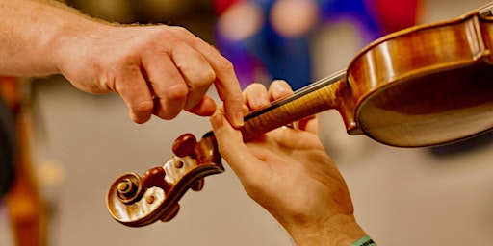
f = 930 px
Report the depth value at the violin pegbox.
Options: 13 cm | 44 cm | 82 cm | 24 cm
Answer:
82 cm
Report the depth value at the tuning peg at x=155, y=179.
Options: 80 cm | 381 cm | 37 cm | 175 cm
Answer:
80 cm
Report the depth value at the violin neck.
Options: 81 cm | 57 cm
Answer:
81 cm
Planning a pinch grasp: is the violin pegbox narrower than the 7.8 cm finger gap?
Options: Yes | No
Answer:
Yes
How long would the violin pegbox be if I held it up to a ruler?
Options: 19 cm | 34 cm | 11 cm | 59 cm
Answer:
11 cm
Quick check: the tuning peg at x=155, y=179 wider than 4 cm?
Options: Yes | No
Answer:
No
